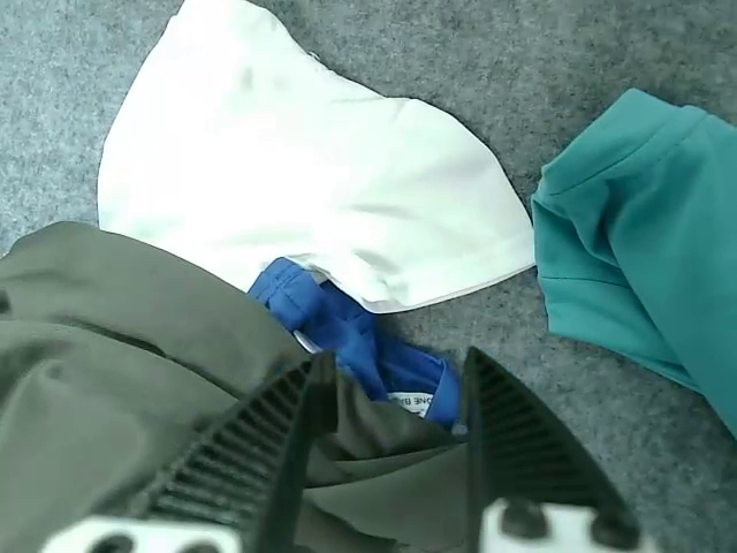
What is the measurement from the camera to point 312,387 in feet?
0.39

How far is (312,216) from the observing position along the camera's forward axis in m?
0.25

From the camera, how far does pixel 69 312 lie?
0.21 metres

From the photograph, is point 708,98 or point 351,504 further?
point 708,98

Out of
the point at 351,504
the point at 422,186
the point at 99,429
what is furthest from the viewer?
the point at 422,186

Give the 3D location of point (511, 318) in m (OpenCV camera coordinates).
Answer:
(0.072, 0.020, 0.258)

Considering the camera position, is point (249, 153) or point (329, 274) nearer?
point (329, 274)

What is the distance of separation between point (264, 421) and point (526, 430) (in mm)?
51

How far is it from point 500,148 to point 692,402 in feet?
0.50

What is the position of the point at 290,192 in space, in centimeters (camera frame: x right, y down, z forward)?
(-3.7, -4.1, 24.9)

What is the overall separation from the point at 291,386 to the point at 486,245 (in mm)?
156

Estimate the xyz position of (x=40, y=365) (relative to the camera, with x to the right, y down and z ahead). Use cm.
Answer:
(-12.3, 3.3, 19.7)

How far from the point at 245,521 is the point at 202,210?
0.651ft

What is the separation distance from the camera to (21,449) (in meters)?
0.18

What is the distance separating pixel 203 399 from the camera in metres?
0.19

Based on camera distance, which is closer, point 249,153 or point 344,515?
point 344,515

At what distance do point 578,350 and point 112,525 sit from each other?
0.753 feet

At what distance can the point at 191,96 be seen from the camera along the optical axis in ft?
0.81

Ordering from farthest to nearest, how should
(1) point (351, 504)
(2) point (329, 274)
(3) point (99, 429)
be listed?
(2) point (329, 274) → (1) point (351, 504) → (3) point (99, 429)

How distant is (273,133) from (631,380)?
0.21 metres

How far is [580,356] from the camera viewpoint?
0.26m

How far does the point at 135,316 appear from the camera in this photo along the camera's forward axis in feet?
0.67

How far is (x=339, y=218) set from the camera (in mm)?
249
